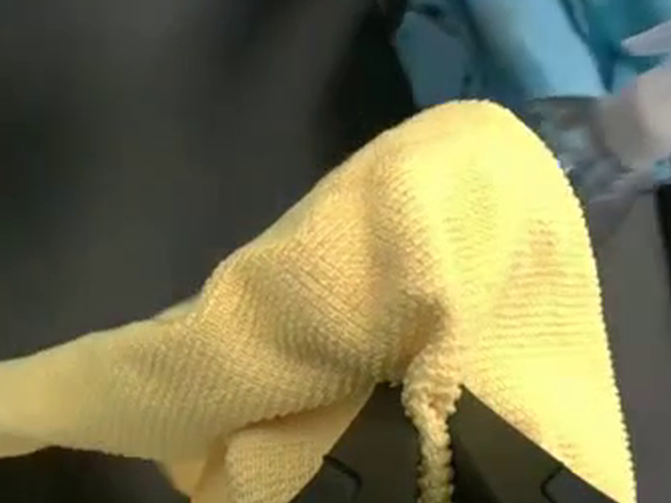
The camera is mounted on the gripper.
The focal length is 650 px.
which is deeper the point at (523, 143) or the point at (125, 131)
the point at (125, 131)
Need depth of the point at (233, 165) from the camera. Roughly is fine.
40 cm
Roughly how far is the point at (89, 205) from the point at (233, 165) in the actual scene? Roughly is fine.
9 cm
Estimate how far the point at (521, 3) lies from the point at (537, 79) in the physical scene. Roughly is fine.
6 cm
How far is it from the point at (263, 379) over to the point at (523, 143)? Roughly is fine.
7 cm
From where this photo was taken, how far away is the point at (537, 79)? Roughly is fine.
39 cm
